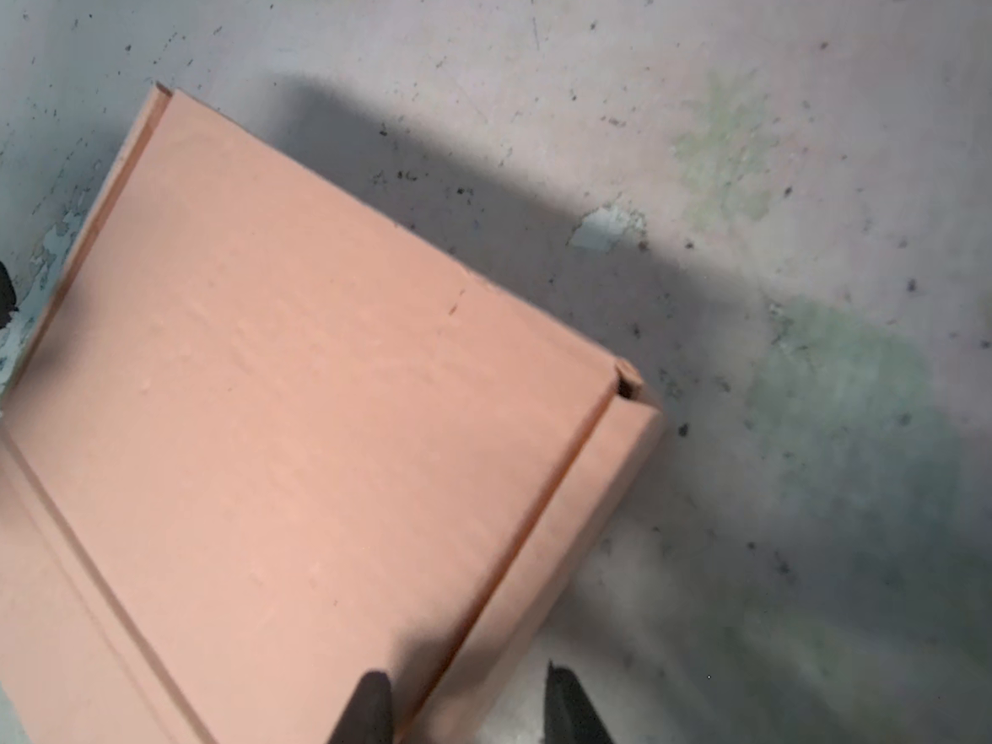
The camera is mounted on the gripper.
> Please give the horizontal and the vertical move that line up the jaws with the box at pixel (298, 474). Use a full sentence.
Relative to where the gripper currently aims, the box at pixel (298, 474) lies 1.2in to the left and 0.7in up.
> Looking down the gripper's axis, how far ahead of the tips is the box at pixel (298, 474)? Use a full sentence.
The forward distance from the fingertips along the tool axis to the box at pixel (298, 474) is 1.3in.
